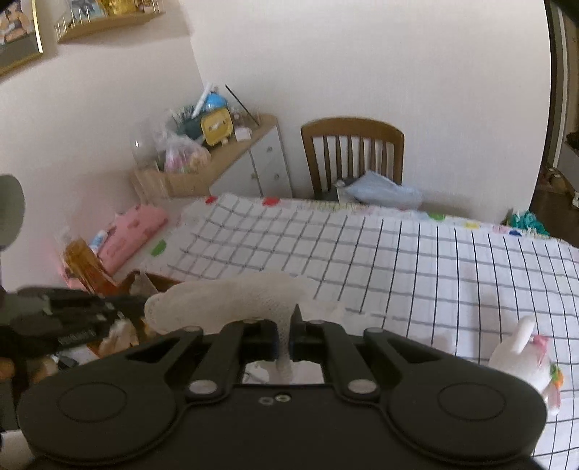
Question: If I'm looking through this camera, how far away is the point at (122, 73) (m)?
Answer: approximately 0.736 metres

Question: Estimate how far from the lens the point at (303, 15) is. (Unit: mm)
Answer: approximately 834 millimetres

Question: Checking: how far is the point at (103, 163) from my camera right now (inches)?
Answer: approximately 29.6 inches

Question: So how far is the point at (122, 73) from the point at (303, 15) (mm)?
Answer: approximately 748 millimetres

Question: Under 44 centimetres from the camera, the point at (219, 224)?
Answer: no

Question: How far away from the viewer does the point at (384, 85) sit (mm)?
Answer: approximately 937 millimetres

